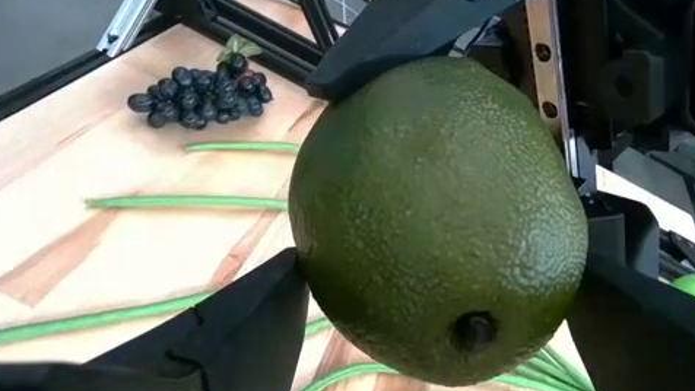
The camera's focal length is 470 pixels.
Estimate the real-world distance between the point at 177,121 and the point at 549,3.
A) 231 millimetres B) 399 millimetres C) 134 millimetres
B
Which is farther out, the point at 66,181 or the point at 476,232?
A) the point at 66,181 B) the point at 476,232
A
what's the real distance the point at 386,60 to the point at 371,269
A) 13 millimetres B) 25 millimetres C) 47 millimetres D) 89 millimetres
C
Is it the case that the point at 371,269 lies farther from the camera than the point at 386,60?
A) Yes B) No
B
Find the depth of the point at 443,191.
A) 18 millimetres B) 37 millimetres C) 76 millimetres
C
Please tell me the depth of the point at 177,121 as seen from the camera.
A) 462 millimetres B) 964 millimetres C) 2011 millimetres
A
Tell me the distance from the viewpoint to the point at 549,3.
A) 18 millimetres B) 66 millimetres C) 126 millimetres D) 35 millimetres
C
